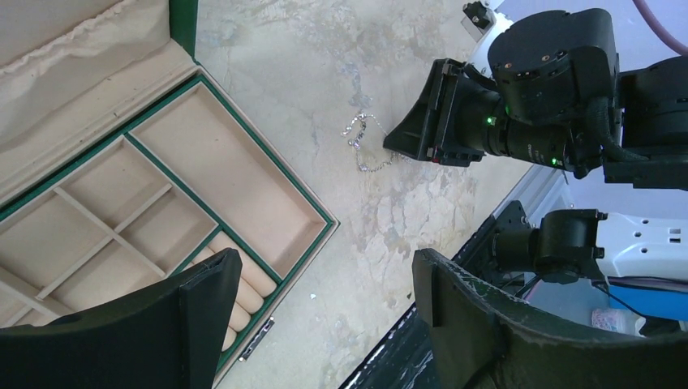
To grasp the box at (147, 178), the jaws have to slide left.
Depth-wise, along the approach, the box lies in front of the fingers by 87 millimetres.
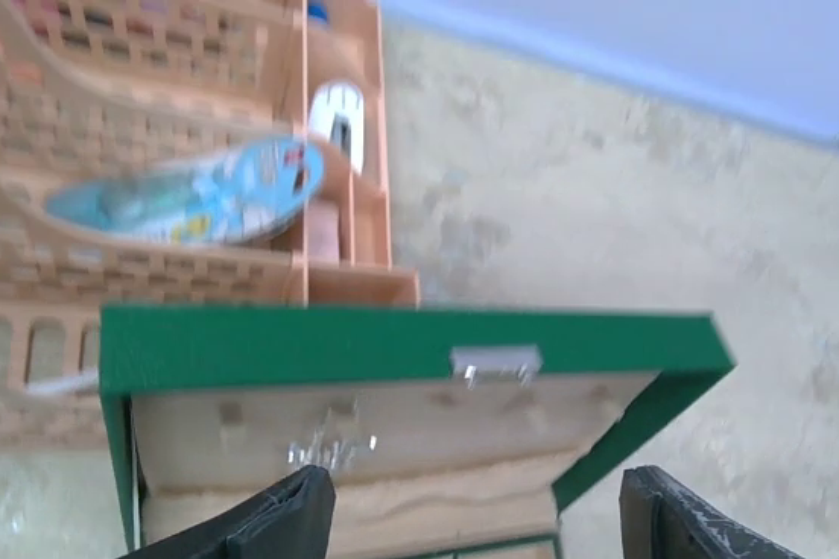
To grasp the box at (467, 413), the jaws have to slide left.
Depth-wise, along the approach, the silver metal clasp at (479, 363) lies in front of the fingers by 64 millimetres.
